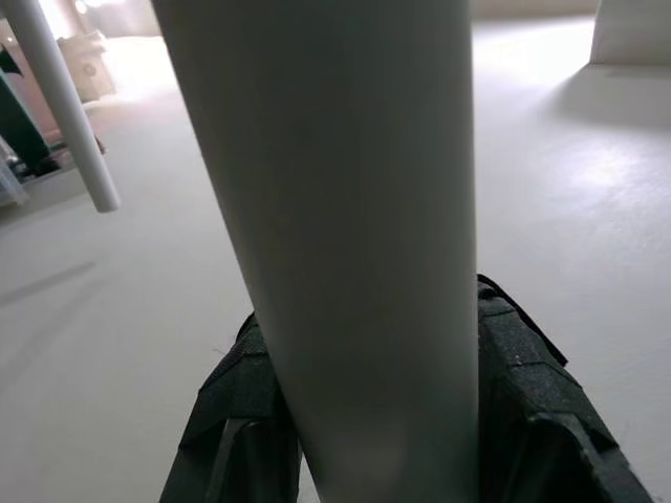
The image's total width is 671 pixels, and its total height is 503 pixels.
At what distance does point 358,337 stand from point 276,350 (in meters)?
0.013

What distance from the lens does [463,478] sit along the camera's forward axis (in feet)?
0.219

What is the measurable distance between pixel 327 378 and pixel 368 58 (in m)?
0.045

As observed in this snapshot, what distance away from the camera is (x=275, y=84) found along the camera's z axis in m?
0.057

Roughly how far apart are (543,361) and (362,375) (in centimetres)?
2.9

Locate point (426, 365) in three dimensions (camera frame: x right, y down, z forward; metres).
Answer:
(0.012, 0.016, 0.056)

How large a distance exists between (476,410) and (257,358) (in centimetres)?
3.5

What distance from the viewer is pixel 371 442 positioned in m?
0.061

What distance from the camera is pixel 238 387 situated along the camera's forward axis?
2.56 inches

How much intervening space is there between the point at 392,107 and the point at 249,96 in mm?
20

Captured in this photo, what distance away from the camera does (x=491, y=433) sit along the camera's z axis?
0.063 metres

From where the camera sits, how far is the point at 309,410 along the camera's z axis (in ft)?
0.202

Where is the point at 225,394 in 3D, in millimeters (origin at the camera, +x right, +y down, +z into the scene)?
(-17, 23, 66)

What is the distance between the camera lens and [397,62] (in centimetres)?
5.9

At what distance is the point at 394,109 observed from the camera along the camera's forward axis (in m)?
0.059

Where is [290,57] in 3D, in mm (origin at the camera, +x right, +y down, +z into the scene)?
(-6, -26, 57)

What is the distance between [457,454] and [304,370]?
0.088ft

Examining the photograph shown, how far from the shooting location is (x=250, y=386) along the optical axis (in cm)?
6.5
